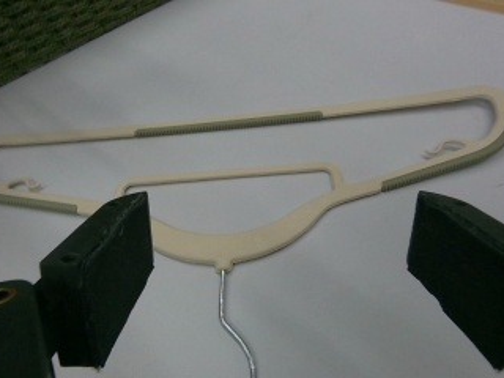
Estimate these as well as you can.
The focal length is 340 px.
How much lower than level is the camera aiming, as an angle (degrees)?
51
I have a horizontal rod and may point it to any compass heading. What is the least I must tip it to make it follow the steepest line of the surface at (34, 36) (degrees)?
88
